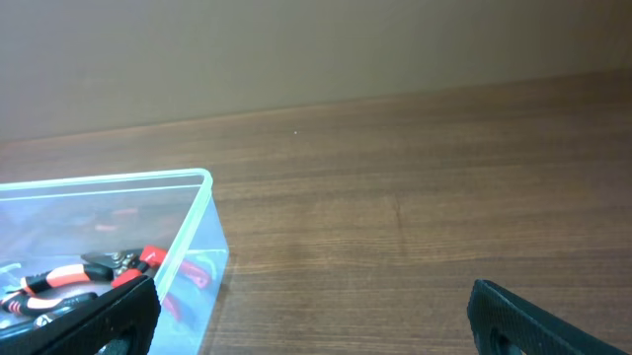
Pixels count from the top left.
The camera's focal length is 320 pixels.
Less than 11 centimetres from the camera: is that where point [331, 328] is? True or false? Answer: False
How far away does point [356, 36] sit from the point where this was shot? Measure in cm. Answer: About 55.4 centimetres
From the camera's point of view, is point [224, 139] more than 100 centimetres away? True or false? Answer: False
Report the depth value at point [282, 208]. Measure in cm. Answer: About 38.7 centimetres
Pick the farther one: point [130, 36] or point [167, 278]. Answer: Point [130, 36]
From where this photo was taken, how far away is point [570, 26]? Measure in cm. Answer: About 54.0 centimetres
